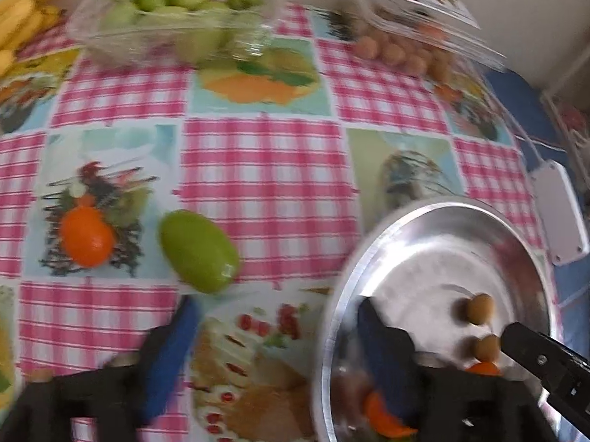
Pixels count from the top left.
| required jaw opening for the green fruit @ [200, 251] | 0.04m. |
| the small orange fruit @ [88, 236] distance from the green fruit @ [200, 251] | 0.07m. |
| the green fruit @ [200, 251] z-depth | 0.16m. |
